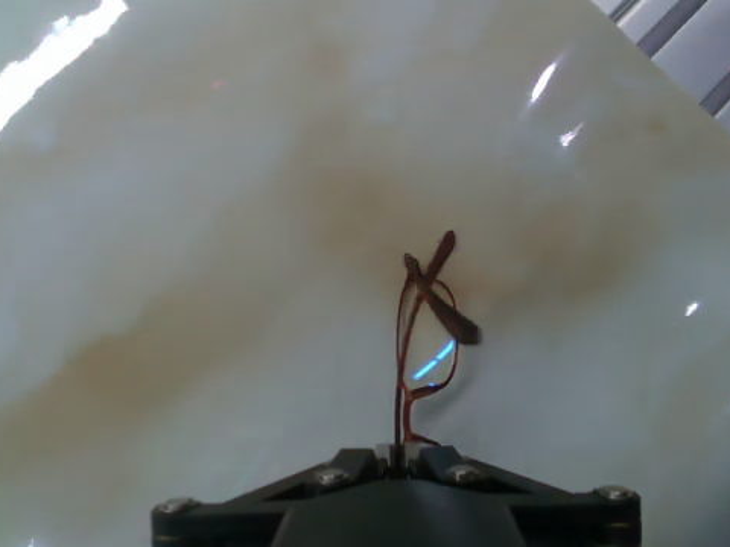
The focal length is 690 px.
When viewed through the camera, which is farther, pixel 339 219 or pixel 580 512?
pixel 339 219

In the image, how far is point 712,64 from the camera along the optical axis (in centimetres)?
30.9

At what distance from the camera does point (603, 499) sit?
0.115 m

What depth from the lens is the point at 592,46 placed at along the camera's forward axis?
1.012 ft

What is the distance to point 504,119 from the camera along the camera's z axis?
30.5cm

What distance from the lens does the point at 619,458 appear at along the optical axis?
11.41 inches

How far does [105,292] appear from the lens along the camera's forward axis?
298 millimetres

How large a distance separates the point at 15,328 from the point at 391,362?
15.6cm

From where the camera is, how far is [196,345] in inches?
11.63

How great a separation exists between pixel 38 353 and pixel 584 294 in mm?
232

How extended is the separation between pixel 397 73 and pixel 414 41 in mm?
17

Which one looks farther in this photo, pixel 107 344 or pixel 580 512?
pixel 107 344

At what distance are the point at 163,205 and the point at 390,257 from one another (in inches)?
3.92

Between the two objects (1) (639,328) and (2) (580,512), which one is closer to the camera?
(2) (580,512)

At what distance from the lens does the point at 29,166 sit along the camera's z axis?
0.992 feet

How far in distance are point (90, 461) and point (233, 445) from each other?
0.189 ft

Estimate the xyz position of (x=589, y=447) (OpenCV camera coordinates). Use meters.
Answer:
(0.096, 0.075, 0.290)

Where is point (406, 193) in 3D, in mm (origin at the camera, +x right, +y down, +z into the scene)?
(18, -35, 301)

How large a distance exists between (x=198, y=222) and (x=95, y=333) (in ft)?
0.205

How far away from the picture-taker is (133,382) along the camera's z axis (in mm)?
294

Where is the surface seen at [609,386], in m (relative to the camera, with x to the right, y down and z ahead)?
(0.106, 0.049, 0.293)
